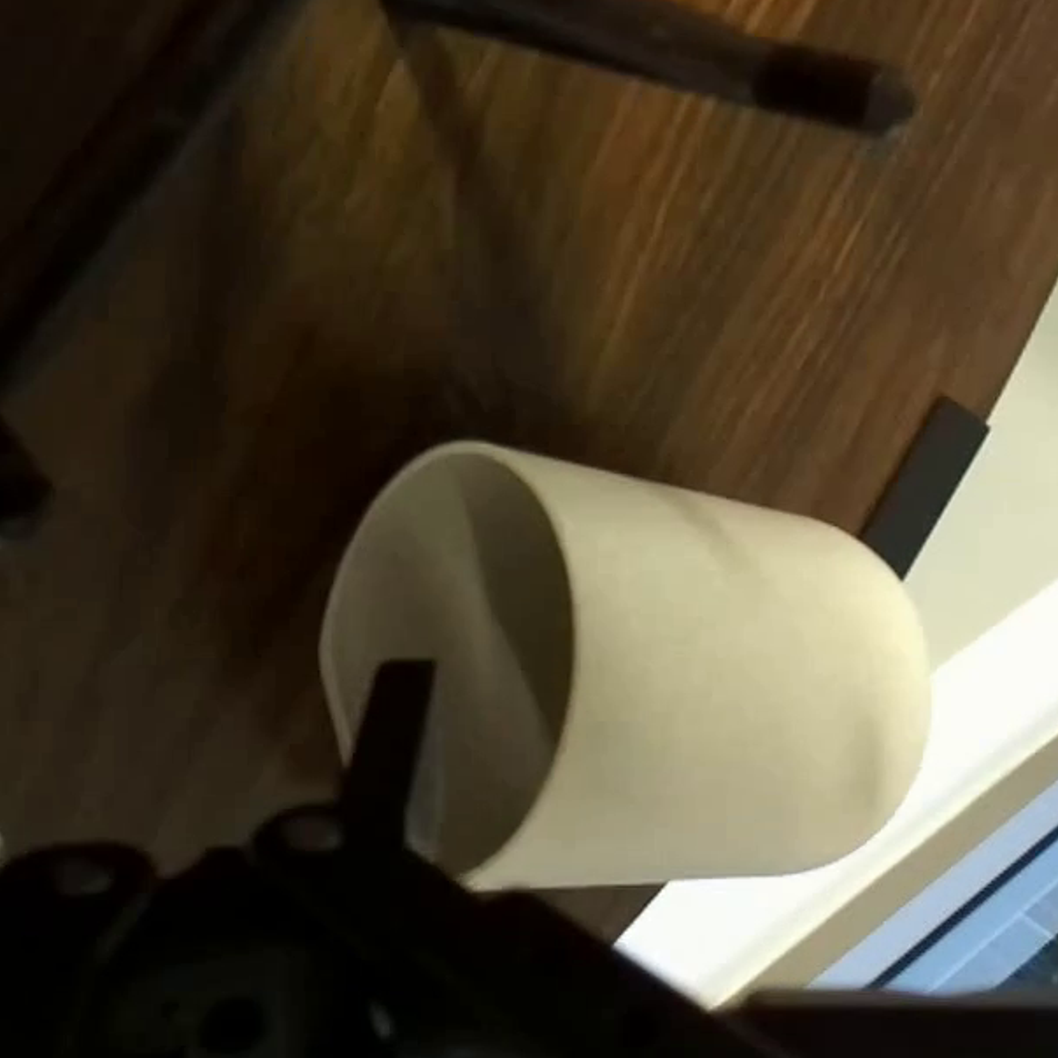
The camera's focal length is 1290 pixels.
1. In this picture, how far from the camera is the cup?
A) 0.471 m B) 0.216 m
B
2. Quick one: is the cup under 0.1 m wide?
A) No B) Yes
B
3. How long is the cup, as best you can tell?
A) 0.075 m B) 0.120 m
B
